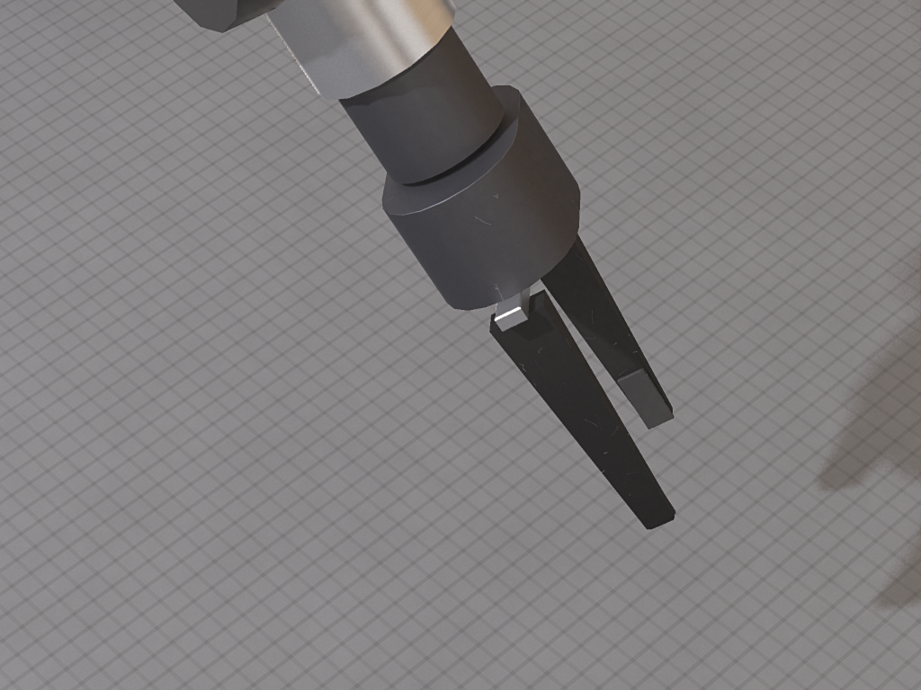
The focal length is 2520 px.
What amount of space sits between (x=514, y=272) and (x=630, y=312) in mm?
263

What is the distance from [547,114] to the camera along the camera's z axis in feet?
4.034

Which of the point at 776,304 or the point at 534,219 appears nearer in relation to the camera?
the point at 534,219

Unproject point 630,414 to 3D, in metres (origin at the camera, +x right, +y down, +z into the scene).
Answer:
(0.074, 0.030, 1.097)

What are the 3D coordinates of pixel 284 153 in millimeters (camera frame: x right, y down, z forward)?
(-84, -92, 1212)

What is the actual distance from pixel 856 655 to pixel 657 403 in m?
0.131

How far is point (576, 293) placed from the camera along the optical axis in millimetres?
970

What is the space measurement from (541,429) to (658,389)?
11.2 centimetres

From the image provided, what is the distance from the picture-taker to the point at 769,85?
124.3 cm

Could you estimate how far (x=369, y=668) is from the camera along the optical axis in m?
1.007

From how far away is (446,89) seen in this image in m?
0.871

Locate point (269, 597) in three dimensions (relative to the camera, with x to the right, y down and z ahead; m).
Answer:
(-0.078, 0.104, 1.031)

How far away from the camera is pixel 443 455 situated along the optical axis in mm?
1082

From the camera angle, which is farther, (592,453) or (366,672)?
(366,672)

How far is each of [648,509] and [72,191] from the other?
0.388 m

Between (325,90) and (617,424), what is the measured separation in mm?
161

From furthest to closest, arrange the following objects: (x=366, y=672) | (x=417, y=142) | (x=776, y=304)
(x=776, y=304) > (x=366, y=672) > (x=417, y=142)

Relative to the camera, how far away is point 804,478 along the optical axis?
1072 millimetres

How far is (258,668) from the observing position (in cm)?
100.7

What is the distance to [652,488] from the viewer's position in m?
0.928

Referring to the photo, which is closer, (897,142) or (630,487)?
(630,487)

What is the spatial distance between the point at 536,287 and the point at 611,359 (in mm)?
171

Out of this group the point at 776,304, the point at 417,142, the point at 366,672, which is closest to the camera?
the point at 417,142
